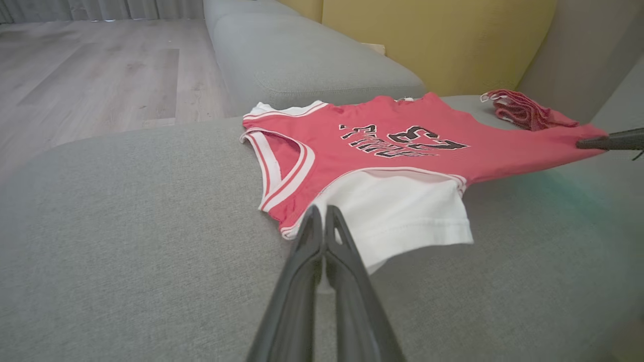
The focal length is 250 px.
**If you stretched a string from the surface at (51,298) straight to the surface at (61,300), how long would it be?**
0.4 in

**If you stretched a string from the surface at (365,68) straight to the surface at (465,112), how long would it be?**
15.0 in

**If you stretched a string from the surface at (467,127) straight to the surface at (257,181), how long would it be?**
14.3 in

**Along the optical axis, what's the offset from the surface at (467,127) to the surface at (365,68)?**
12.8 in

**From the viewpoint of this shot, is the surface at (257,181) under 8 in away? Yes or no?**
no

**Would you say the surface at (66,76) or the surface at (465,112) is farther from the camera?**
the surface at (66,76)

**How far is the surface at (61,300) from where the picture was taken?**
6.9 in

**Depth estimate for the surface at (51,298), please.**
6.9 in

